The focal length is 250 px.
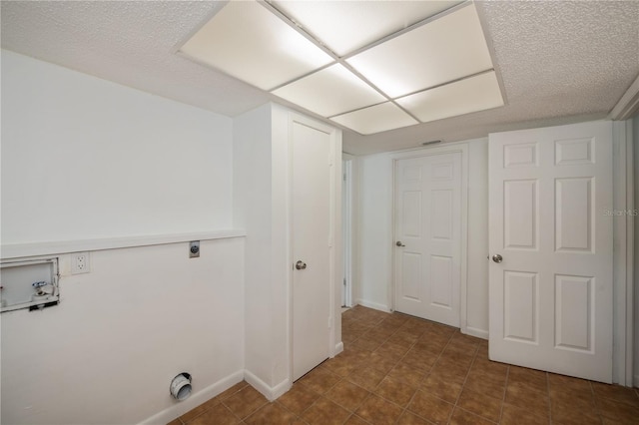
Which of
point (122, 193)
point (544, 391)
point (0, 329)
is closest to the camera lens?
point (0, 329)

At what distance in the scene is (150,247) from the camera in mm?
1664

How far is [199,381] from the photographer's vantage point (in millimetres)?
1881

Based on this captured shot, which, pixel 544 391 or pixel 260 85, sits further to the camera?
pixel 544 391

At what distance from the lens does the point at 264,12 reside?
1.03 meters

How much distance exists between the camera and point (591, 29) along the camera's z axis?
108 cm

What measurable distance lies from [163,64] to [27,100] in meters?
0.73

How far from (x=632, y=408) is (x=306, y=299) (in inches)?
95.3

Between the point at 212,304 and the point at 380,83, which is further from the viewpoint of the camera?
the point at 212,304

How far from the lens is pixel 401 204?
11.3ft

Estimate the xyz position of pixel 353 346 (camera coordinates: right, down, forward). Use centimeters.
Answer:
(36, 139, 262)

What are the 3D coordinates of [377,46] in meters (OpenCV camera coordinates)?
(0.29, -0.82, 1.24)

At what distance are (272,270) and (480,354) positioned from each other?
2.24 meters

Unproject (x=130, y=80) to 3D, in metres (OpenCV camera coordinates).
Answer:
(-1.18, -0.82, 1.57)

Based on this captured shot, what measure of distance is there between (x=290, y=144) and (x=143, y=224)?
118 cm

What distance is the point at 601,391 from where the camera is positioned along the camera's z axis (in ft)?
6.39

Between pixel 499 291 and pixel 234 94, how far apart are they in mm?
2836

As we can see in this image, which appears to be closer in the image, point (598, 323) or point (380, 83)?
point (380, 83)

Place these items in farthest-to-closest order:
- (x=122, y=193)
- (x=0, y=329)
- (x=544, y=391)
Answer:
(x=544, y=391)
(x=122, y=193)
(x=0, y=329)

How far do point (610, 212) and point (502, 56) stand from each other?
1.78 meters

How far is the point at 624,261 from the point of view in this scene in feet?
6.61

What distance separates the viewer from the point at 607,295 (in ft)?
6.72

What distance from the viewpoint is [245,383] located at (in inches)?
81.8
